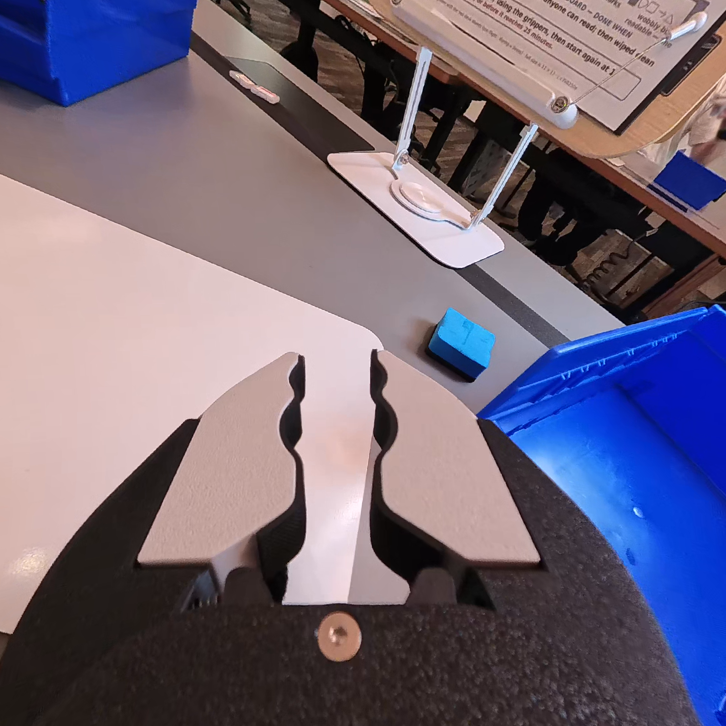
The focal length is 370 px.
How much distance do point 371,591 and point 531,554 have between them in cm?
14.0

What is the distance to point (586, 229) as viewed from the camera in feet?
6.193

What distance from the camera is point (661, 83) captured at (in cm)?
30.8

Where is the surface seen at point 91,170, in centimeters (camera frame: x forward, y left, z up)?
(28.4, 21.8, 15.2)

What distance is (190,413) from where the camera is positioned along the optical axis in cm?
19.4

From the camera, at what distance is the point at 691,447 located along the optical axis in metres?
0.370

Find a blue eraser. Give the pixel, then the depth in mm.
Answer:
(462, 342), 305 mm

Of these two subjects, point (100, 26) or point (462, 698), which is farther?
point (100, 26)

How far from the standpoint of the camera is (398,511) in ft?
0.230

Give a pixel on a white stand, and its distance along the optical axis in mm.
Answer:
[417,207], 470 mm

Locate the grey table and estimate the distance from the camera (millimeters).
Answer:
[209, 170], 354 millimeters

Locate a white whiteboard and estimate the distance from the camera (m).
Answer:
(91, 344), 0.195 m

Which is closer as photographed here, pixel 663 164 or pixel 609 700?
pixel 609 700

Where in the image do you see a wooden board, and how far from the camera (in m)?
[651,128], 0.318 m

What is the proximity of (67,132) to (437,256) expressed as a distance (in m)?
0.360

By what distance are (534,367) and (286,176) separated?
34.3 centimetres

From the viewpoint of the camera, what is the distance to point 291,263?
314 millimetres

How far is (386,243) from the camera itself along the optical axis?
0.402m

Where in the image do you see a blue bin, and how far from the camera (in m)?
[658, 486], 0.321 m

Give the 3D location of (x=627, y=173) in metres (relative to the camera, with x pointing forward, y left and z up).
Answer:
(1.353, -0.891, 0.639)

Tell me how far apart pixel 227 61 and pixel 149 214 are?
0.425 m

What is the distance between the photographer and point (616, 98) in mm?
320

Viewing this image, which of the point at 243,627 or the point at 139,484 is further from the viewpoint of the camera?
the point at 139,484
